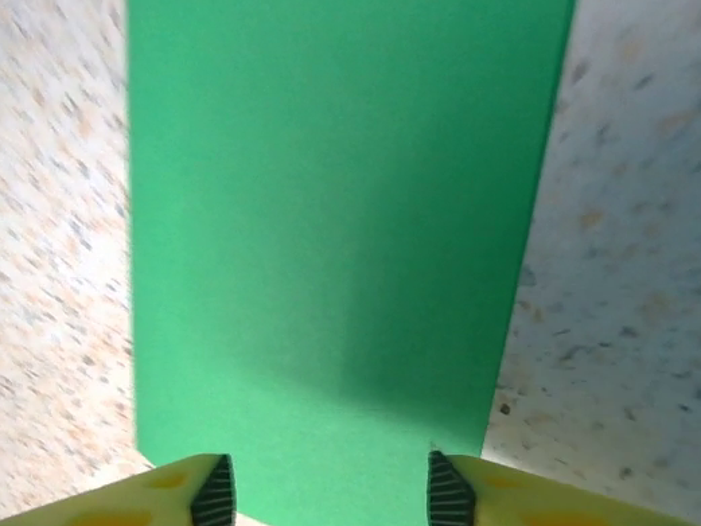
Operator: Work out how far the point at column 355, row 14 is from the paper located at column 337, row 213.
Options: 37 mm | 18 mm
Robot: 37 mm
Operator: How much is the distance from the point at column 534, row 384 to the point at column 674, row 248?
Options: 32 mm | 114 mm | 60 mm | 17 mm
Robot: 32 mm
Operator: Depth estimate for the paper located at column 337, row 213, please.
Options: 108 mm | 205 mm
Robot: 108 mm
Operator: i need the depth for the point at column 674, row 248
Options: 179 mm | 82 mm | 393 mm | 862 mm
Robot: 82 mm
